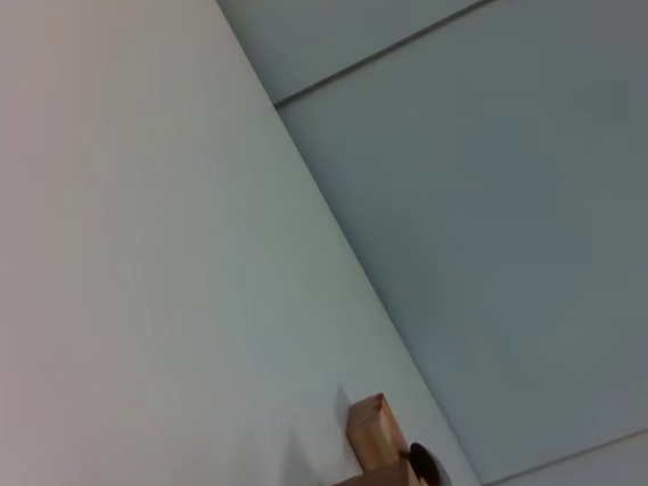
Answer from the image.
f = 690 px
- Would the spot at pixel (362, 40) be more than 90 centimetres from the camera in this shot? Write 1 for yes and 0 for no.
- 0
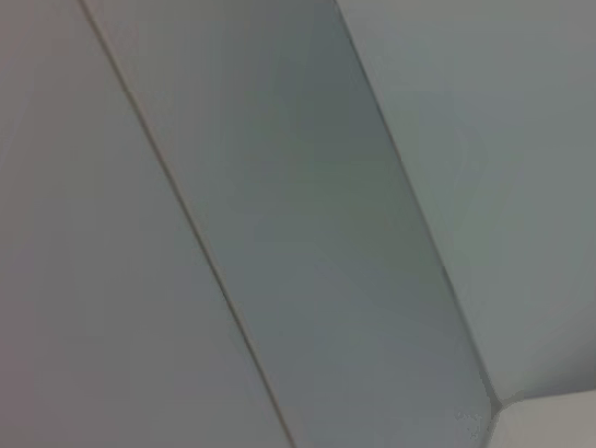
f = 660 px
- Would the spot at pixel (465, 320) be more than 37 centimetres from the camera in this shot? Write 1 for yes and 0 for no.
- 1
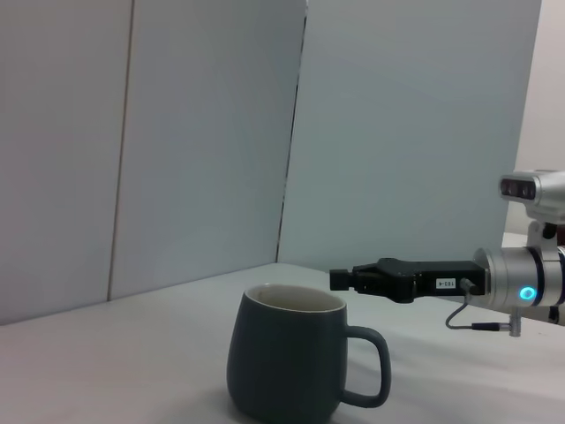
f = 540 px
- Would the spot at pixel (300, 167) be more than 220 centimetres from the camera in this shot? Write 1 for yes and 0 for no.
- 0
